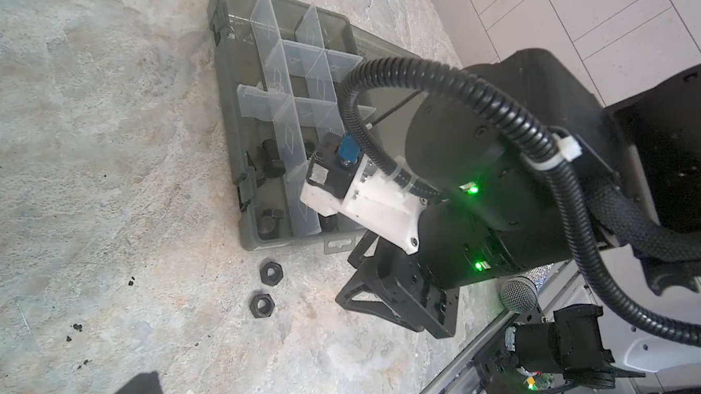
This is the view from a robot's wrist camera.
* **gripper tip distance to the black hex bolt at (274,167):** 12.3 inches
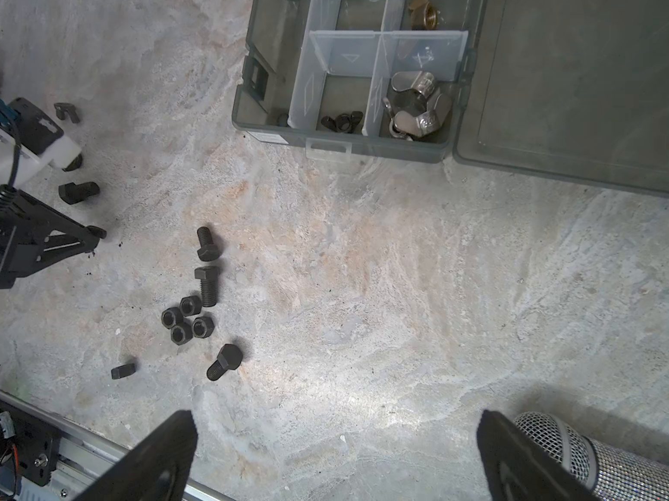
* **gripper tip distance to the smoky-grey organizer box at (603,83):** 12.6 inches
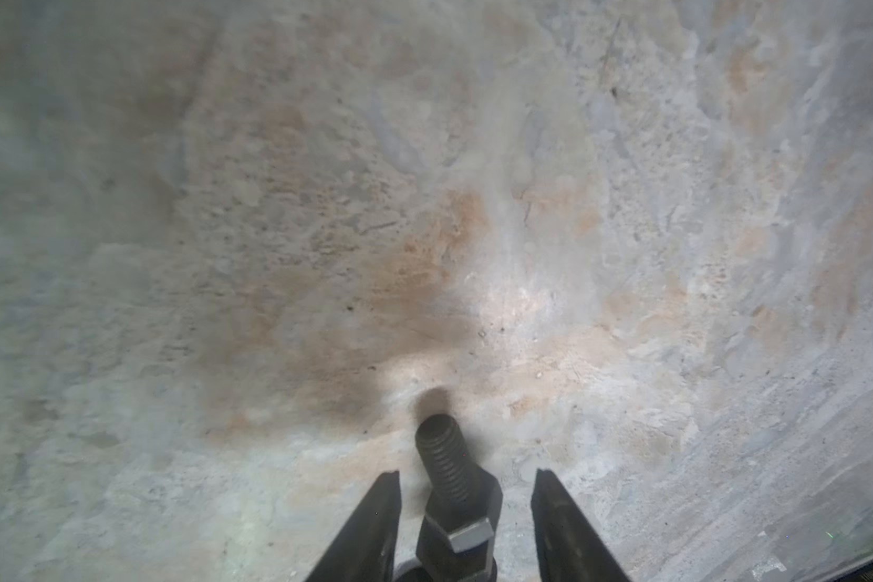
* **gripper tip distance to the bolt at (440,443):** 0.5 inches
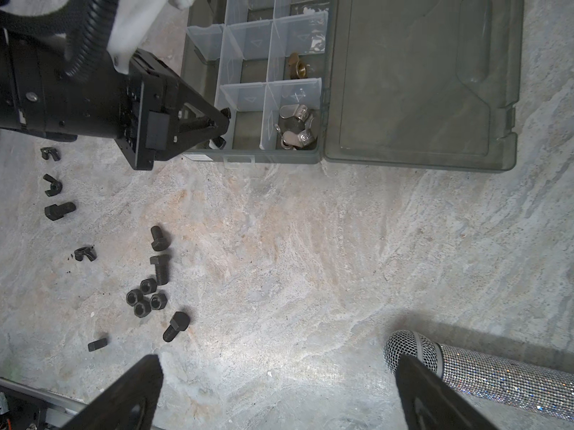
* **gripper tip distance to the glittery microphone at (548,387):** 11.3 inches
